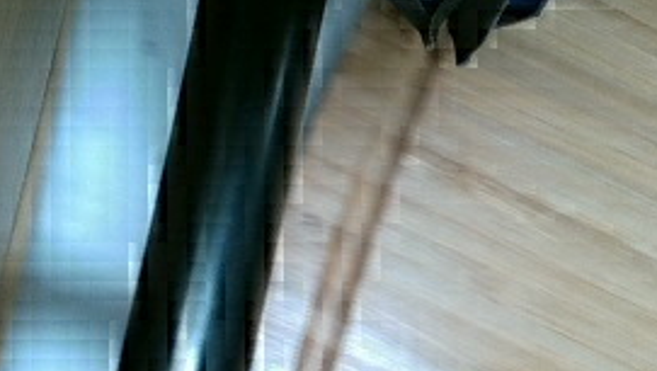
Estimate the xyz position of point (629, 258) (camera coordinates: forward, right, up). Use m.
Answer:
(0.208, 0.082, -0.020)

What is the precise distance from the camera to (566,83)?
205 millimetres

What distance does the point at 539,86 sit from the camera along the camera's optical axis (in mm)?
204

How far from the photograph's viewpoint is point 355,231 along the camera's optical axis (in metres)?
0.20

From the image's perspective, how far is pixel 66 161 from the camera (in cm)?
19.4

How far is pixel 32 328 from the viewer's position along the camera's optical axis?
0.19m

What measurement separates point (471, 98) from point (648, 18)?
5.4 cm

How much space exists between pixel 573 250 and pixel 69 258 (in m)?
0.14

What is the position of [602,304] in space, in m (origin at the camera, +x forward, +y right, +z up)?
(0.206, 0.074, -0.032)

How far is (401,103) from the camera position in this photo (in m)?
0.20

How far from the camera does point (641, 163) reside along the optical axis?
0.683ft

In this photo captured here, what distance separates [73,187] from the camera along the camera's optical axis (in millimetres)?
194

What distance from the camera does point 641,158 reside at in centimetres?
20.8

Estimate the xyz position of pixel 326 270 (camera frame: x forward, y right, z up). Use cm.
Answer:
(19.9, -0.1, -2.3)

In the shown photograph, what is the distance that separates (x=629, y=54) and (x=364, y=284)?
0.314ft

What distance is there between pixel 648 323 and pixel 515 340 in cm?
3.7

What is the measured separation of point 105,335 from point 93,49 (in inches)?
2.95

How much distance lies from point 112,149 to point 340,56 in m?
0.07
